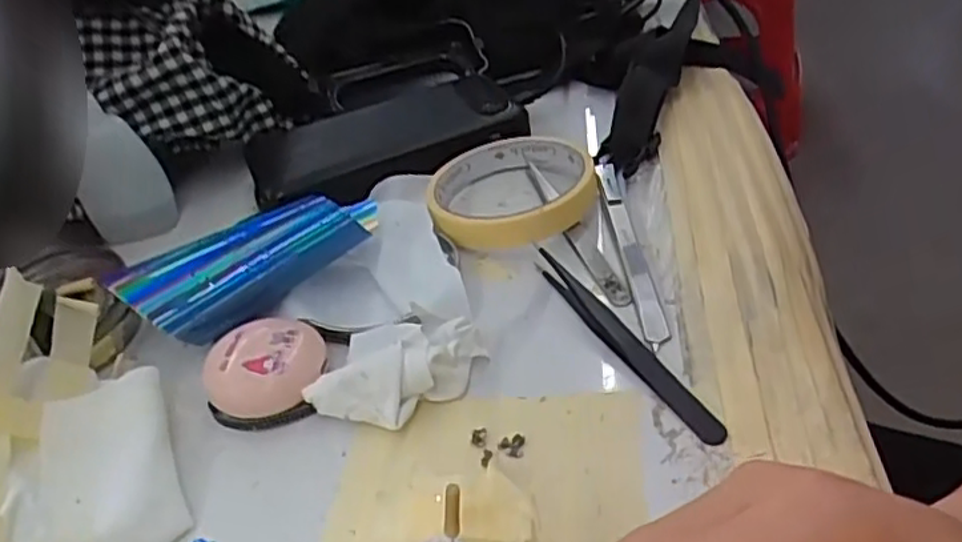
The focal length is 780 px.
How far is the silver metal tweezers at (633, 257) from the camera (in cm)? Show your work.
Edge pixels: (606, 162), (659, 350)
Actual span parallel to the image plane ≈ 9.4 cm
Span in the image = sqrt((659 - 606)^2 + (350 - 162)^2) = 195 px
Depth = focal length * actual span / span in the image = 780 * 9.4 / 195 = 37.6 cm
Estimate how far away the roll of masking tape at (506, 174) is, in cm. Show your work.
Edge pixels: (429, 211), (595, 170)
Actual span parallel to the image plane ≈ 8.9 cm
Span in the image = sqrt((595 - 429)^2 + (211 - 170)^2) = 171 px
Depth = focal length * actual span / span in the image = 780 * 8.9 / 171 = 40.6 cm
